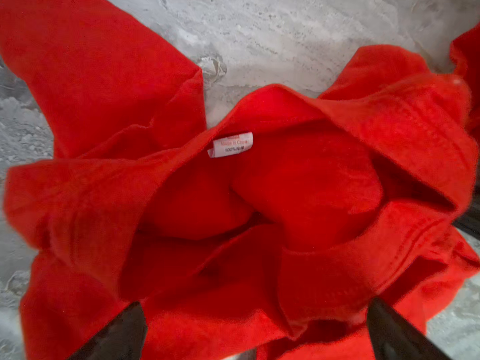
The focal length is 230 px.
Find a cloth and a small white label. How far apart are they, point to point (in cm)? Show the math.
Cloth: at (246, 215), depth: about 13.9 cm
Small white label: at (229, 146), depth: about 13.1 cm
Difference in the image plane: about 4.0 cm
Depth difference = 13.9 - 13.1 = 0.8 cm
Straight-line distance = sqrt(difference in the image plane^2 + depth difference^2) = sqrt(4.0^2 + 0.8^2) = 4.1 cm
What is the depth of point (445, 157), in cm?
8.3
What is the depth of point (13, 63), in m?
0.146
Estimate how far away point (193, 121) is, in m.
0.164
